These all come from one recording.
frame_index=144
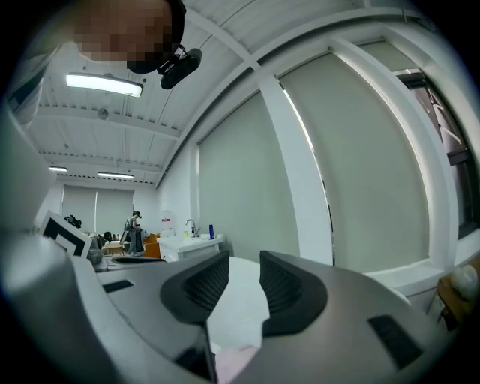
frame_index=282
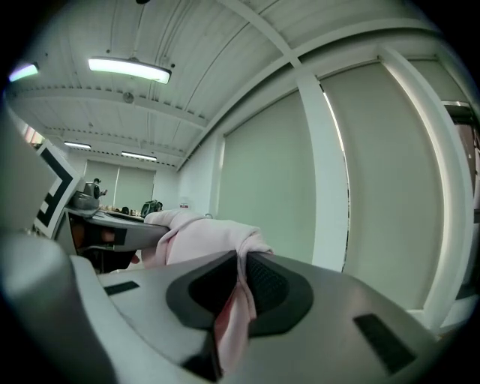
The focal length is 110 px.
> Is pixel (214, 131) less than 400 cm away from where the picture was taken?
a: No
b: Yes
b
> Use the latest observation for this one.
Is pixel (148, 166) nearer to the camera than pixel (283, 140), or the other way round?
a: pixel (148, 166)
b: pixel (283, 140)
b
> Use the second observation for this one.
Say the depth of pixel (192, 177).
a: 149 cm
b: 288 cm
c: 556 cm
b
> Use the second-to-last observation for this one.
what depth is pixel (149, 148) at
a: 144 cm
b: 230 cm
b
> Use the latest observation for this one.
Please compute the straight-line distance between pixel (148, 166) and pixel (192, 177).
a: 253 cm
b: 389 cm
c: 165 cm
a
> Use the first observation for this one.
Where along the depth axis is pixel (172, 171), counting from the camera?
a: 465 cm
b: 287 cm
b
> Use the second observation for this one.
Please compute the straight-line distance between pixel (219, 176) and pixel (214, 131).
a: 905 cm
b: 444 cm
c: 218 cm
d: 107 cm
d
